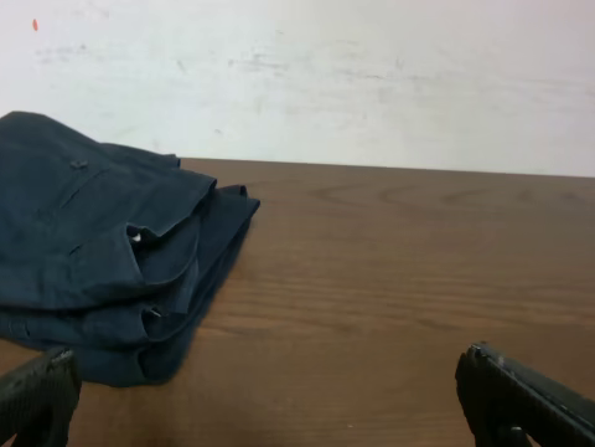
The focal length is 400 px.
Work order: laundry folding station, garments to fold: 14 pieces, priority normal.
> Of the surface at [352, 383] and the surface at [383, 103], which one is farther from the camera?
The surface at [383, 103].
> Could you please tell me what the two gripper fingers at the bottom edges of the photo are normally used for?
Grasping and picking up objects
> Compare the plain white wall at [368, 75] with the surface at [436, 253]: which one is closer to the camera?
The surface at [436, 253].
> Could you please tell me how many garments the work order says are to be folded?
14 pieces
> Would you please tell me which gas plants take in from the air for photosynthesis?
Carbon dioxide
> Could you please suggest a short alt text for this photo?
Folded dark cloth on a wooden surface
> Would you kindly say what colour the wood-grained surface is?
The wood-grained surface is brown.
